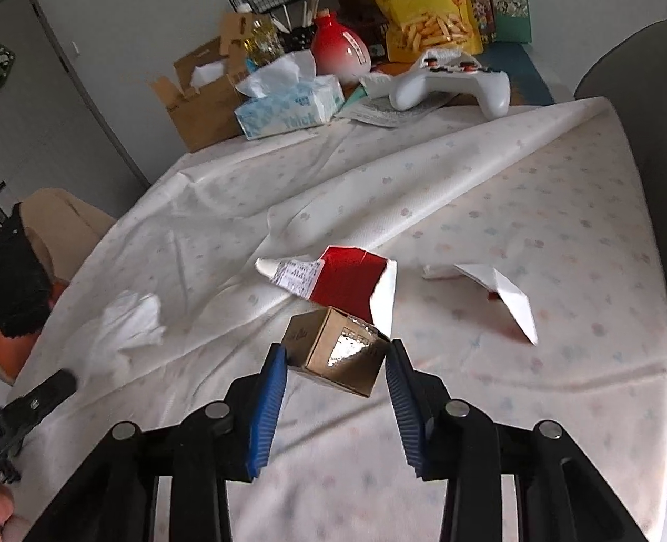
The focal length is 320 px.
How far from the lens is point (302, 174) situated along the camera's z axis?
33.6 cm

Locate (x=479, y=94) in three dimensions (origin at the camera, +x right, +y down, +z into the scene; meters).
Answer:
(0.160, -0.192, 0.289)

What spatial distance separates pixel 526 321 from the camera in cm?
15.2

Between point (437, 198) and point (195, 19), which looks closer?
point (437, 198)

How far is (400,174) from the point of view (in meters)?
0.251

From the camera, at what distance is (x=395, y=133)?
0.333m

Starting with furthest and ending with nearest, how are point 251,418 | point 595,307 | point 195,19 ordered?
point 195,19, point 595,307, point 251,418

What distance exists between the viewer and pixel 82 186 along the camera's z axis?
1.293m

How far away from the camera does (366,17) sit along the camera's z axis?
582 millimetres

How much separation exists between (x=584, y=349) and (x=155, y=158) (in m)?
1.772

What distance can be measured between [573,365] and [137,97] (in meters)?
1.632

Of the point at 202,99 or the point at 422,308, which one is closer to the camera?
the point at 422,308

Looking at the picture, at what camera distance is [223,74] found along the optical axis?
1.424 feet

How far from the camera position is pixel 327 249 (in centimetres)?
22.0

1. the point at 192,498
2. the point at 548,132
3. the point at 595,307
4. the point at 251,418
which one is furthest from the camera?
the point at 548,132

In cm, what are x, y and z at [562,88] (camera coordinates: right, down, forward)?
(32.4, -25.7, 31.7)

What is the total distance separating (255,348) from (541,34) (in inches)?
32.80

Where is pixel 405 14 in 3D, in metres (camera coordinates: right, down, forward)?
(0.129, -0.461, 0.437)

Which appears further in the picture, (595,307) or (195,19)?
(195,19)

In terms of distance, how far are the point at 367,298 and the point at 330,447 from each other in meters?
0.088

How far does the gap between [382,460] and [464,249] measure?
0.471 feet

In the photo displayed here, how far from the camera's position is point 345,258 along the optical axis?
0.709 ft

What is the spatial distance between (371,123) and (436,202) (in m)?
0.189
